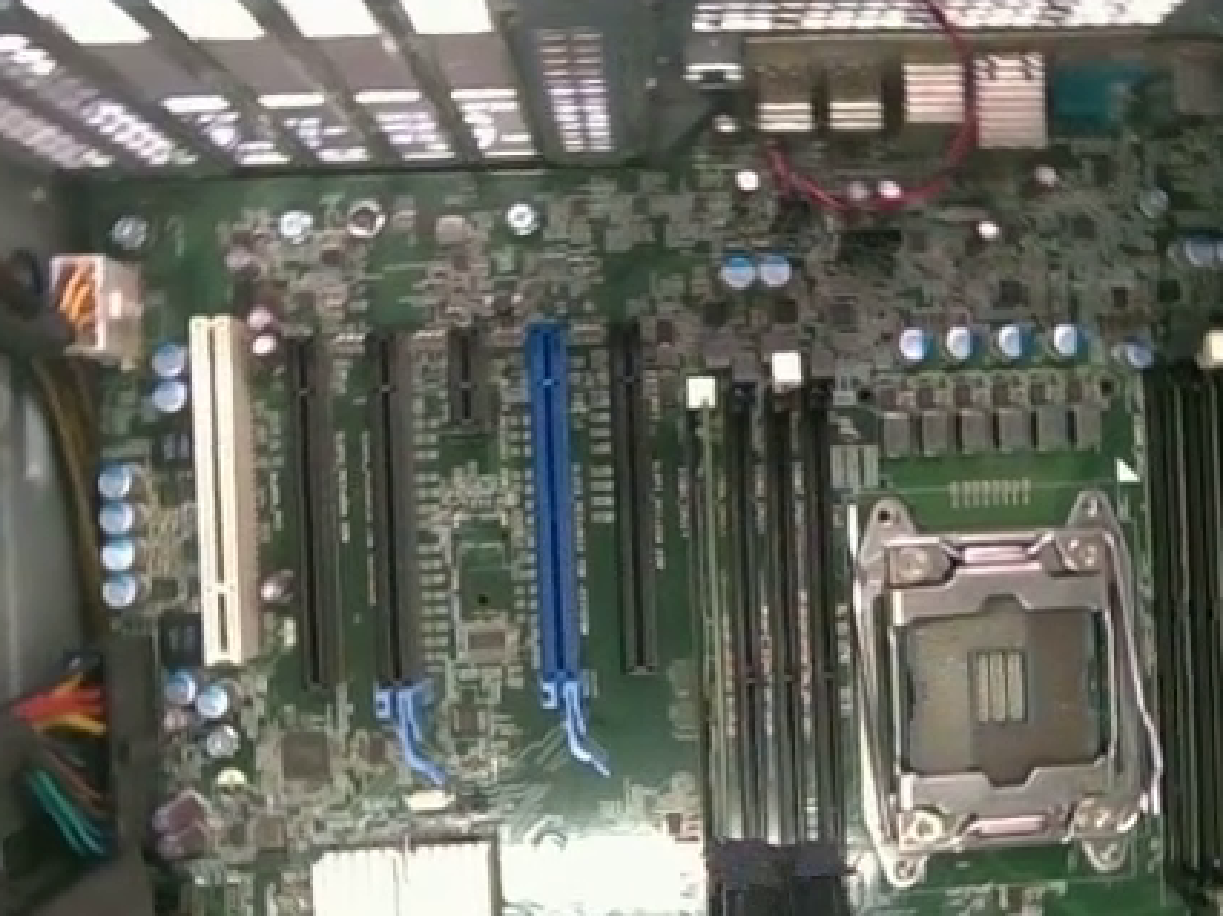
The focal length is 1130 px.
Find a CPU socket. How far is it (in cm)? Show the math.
Position in the image: (1009, 733)
Endpoints: (999, 533), (1013, 842)
Apparent span = √((1013 - 999)² + (842 - 533)²) = 309 px
True span ≈ 8.4 cm
Depth = focal length · true span / apparent span = 1130 · 8.4 / 309 = 30.7 cm
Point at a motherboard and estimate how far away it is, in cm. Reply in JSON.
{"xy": [575, 529], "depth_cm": 30.1}
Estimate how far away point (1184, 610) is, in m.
0.310
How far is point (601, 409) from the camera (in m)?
0.302
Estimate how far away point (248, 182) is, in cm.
29.7
